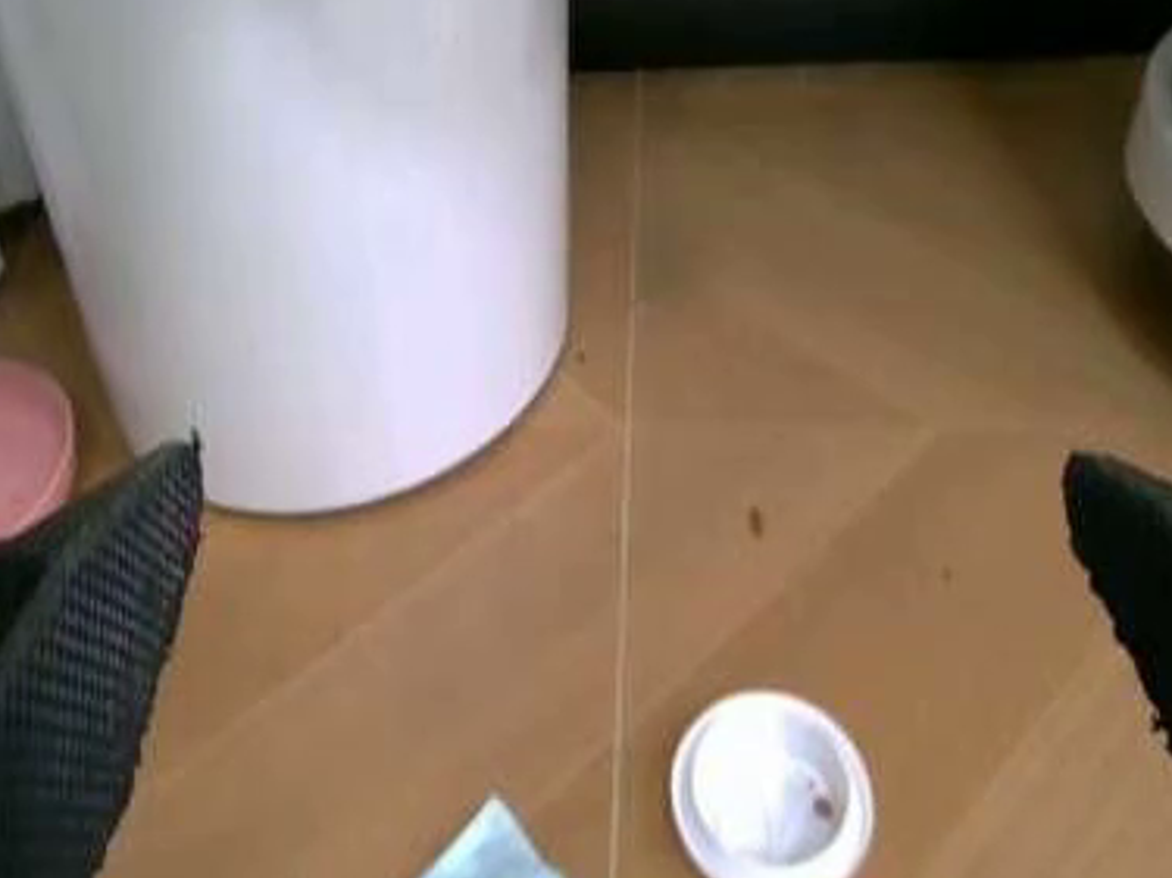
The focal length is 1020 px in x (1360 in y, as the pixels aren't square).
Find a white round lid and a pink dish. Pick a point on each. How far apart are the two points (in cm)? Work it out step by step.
White round lid: pixel (773, 801), depth ≈ 56.3 cm
Pink dish: pixel (10, 473), depth ≈ 75.2 cm
Gap across the image ≈ 53.7 cm
Depth gap = 75.2 - 56.3 = 18.9 cm
Straight-line distance = √(gap across the image² + depth gap²) = √(53.7² + 18.9²) = 56.9 cm
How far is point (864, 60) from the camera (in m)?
1.074
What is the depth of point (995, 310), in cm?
82.8
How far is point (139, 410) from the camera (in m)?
0.740
